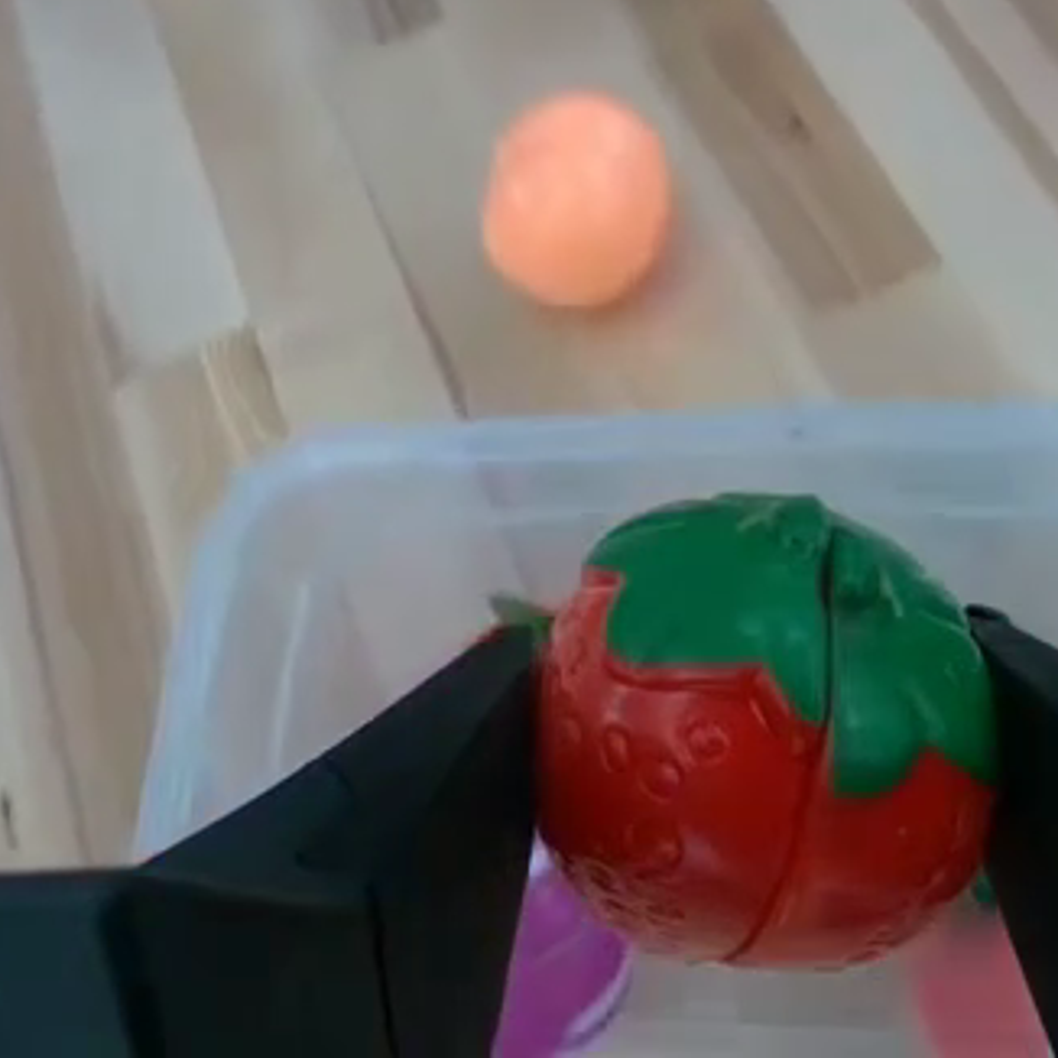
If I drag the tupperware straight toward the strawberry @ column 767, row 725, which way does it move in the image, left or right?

Right

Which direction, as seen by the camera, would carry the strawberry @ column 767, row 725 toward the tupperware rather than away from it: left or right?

Left

